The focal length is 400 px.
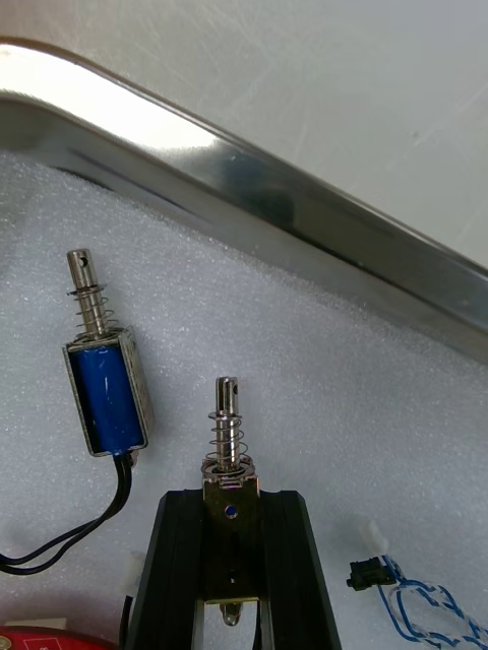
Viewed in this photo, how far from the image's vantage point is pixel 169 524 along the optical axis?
0.088m

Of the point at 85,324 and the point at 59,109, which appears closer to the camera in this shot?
the point at 59,109

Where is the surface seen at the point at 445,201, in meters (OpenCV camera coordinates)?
(0.059, -0.032, 0.111)

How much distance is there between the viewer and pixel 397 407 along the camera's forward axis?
0.391ft

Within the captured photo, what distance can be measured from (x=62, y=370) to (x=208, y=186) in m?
0.069

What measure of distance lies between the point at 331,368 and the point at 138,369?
0.179ft

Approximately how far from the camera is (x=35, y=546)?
123mm

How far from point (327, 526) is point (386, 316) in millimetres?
69

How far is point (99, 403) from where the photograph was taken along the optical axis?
0.098 meters

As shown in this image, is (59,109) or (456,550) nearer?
(59,109)

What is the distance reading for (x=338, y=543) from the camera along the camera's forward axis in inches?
5.00

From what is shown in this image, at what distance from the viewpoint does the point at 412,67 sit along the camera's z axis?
105mm

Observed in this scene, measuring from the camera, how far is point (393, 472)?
0.123m

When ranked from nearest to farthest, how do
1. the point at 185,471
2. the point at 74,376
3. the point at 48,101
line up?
the point at 48,101
the point at 74,376
the point at 185,471

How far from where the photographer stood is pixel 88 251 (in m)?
0.103

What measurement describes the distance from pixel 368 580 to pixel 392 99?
13.9 centimetres

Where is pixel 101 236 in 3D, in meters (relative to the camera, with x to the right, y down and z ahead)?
(-0.036, -0.021, 0.106)

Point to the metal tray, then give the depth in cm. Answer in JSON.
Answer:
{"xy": [254, 198], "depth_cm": 8.1}
